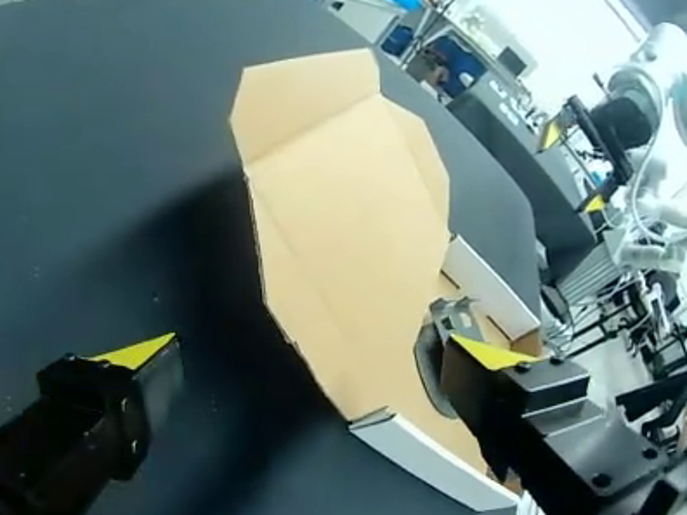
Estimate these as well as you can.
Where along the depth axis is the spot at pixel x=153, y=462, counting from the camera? 5.4 in
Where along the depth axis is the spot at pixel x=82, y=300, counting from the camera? 6.0 in
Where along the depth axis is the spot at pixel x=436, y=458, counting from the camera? 7.8 in
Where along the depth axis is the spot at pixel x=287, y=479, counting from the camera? 6.7 in
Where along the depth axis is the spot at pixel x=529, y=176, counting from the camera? 43.9 in
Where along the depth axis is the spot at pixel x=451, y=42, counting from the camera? 136.9 in
